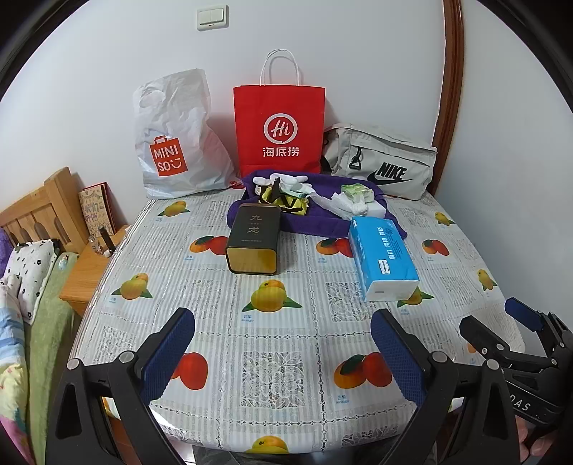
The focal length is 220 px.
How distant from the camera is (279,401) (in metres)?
0.219

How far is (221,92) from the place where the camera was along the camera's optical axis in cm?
50.5

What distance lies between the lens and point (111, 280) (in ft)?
1.075

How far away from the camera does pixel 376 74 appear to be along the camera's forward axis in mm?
483

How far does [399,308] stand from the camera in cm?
31.4

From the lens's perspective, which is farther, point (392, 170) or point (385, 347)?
point (392, 170)

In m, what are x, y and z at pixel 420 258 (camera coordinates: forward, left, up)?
(0.400, -0.292, -0.020)

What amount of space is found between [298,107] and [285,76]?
154mm

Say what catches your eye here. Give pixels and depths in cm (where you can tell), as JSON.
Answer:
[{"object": "purple towel", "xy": [315, 224], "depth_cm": 42.5}, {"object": "grey Nike bag", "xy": [383, 168], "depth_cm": 52.7}, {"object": "green tissue packet", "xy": [356, 191], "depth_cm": 45.6}, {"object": "white MINISO bag", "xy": [172, 143], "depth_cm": 40.7}, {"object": "wooden headboard", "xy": [36, 215]}, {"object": "red paper bag", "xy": [279, 129], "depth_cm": 49.9}]

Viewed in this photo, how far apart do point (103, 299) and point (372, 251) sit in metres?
0.481

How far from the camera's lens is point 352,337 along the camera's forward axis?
282 millimetres

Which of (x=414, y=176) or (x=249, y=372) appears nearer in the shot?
(x=249, y=372)

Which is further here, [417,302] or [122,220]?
[122,220]

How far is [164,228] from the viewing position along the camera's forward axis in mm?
448

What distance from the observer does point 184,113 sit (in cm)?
37.9

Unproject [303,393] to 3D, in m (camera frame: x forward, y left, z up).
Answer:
(0.226, -0.026, -0.178)

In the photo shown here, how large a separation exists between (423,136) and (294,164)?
538 mm

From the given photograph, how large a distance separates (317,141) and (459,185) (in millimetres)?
558
